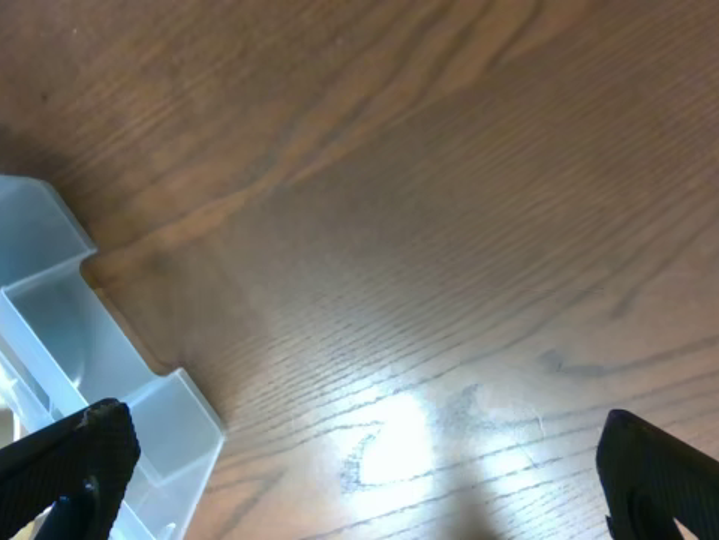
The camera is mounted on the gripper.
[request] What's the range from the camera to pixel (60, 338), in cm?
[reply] approximately 32.7 centimetres
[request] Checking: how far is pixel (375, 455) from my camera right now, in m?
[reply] approximately 0.354 metres
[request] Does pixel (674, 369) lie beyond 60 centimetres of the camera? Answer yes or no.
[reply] no
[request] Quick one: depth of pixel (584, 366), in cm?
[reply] approximately 32.6 centimetres
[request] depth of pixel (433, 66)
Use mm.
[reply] approximately 297 millimetres
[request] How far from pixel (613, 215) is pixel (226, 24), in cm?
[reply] approximately 27.1 centimetres
